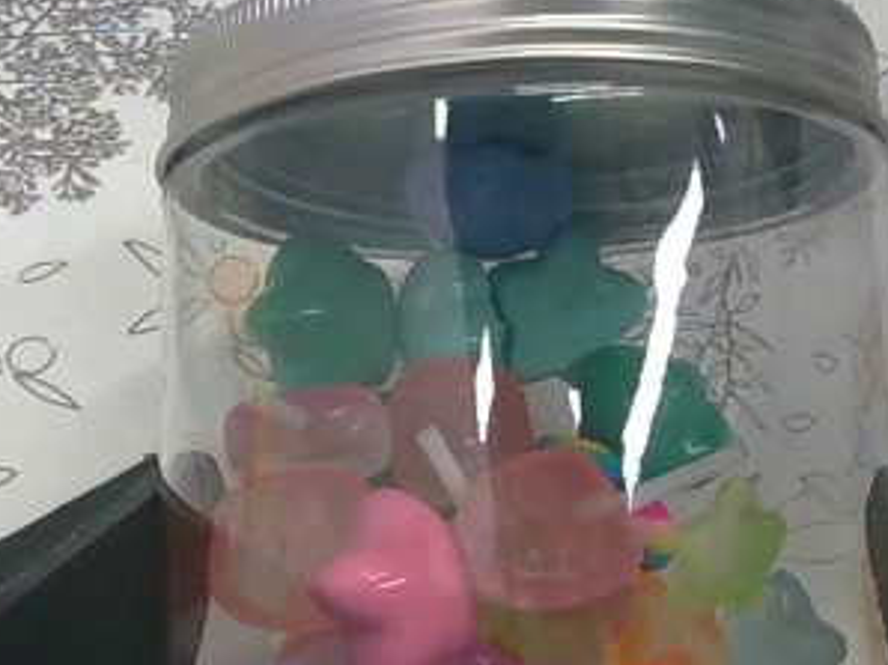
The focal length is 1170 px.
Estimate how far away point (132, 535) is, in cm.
12.0
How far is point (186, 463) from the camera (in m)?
0.116
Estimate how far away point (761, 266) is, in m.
0.107
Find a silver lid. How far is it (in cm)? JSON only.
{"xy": [475, 4], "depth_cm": 10.1}
